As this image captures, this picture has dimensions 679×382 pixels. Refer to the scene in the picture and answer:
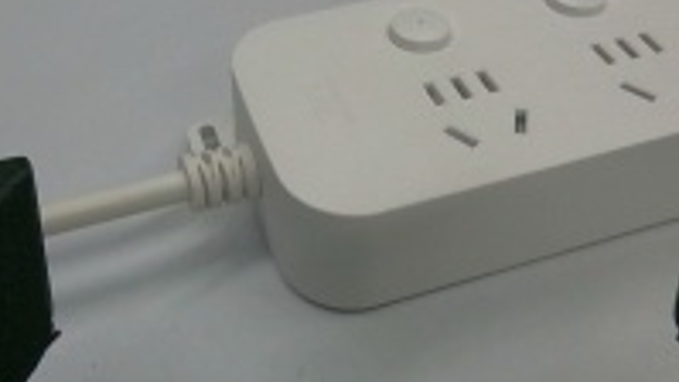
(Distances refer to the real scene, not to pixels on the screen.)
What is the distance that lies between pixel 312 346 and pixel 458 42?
0.258 feet

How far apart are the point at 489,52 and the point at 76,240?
0.354 feet

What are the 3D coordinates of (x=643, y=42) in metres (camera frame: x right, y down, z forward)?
(0.071, -0.034, 0.178)

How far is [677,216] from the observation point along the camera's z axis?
7.00 inches

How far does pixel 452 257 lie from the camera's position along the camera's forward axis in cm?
15.8

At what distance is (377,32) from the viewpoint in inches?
7.08

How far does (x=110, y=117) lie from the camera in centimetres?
20.8

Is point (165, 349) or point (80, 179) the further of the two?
point (80, 179)

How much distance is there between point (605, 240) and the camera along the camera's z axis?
17.6 cm

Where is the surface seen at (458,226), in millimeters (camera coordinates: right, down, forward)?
(24, 7, 152)

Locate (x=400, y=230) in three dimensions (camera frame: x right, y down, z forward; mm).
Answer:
(12, 8, 147)

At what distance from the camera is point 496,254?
16.3 cm

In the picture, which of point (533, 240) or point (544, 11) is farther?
point (544, 11)

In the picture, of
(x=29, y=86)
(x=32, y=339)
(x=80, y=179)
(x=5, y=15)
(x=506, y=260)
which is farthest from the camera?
(x=5, y=15)

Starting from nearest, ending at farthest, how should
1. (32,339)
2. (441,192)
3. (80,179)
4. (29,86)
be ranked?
(32,339) < (441,192) < (80,179) < (29,86)

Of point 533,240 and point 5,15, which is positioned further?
point 5,15

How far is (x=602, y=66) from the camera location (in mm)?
171

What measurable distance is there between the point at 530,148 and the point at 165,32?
13.2cm

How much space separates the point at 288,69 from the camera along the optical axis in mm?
170

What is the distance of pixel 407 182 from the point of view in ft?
0.48

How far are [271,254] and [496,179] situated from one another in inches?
2.23
